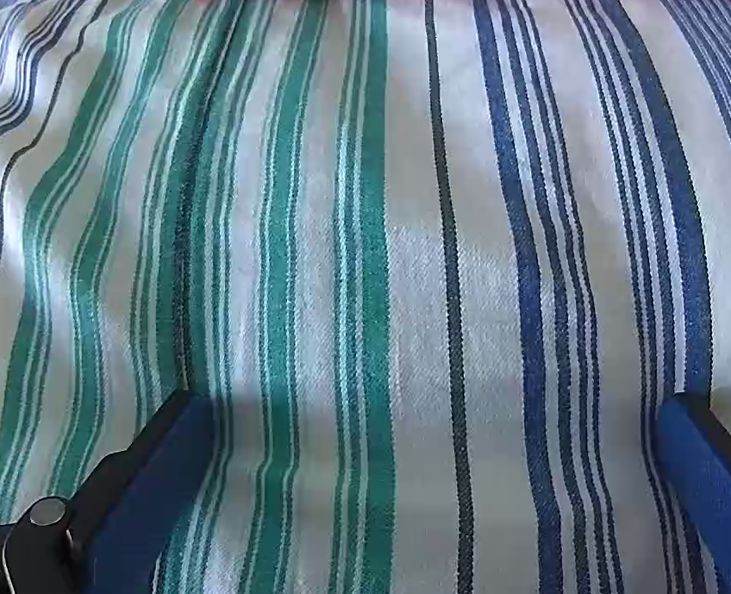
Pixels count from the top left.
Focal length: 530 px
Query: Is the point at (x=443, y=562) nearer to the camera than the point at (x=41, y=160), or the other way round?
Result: the point at (x=443, y=562)
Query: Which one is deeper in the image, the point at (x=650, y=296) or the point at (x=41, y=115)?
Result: the point at (x=41, y=115)
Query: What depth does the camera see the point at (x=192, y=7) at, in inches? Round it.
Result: 6in
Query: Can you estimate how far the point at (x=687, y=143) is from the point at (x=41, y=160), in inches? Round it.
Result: 7in
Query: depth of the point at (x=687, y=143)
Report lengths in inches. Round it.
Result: 4in
